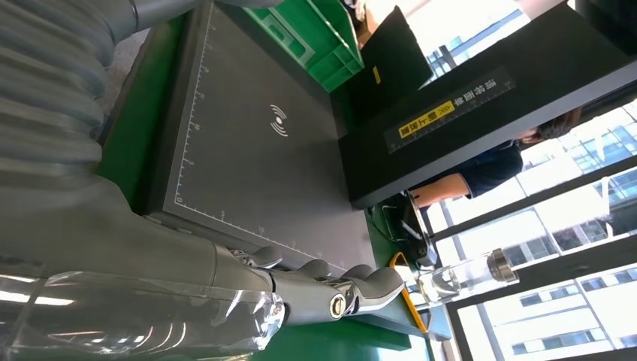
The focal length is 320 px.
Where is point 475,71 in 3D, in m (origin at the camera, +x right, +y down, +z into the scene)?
(0.247, -0.176, 0.502)

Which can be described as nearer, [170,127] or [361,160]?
[170,127]

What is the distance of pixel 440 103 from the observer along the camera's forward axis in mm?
521

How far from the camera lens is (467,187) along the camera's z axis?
1.15 m

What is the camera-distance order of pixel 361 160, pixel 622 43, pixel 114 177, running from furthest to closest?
pixel 361 160 > pixel 622 43 > pixel 114 177

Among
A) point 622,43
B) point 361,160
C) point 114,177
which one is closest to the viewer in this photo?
point 114,177

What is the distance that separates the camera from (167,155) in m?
0.30

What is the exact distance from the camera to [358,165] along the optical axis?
58.2 centimetres

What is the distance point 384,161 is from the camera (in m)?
0.55

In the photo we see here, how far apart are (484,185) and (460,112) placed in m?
0.76

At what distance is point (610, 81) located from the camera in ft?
1.29

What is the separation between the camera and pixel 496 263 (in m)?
0.67

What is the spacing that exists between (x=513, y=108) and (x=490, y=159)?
747 mm

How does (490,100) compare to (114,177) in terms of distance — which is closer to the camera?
(114,177)

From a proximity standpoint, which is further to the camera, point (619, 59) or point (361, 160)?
point (361, 160)

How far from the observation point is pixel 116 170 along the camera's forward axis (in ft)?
0.94

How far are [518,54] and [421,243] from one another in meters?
0.41

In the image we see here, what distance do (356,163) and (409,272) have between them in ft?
0.94

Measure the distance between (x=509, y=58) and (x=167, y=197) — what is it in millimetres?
498

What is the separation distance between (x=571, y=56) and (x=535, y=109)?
8.2 cm

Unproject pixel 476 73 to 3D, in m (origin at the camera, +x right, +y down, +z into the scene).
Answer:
(0.247, -0.173, 0.499)

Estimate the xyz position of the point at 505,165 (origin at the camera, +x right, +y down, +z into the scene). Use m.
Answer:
(0.642, -0.065, 1.101)

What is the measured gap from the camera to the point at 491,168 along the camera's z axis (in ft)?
3.65
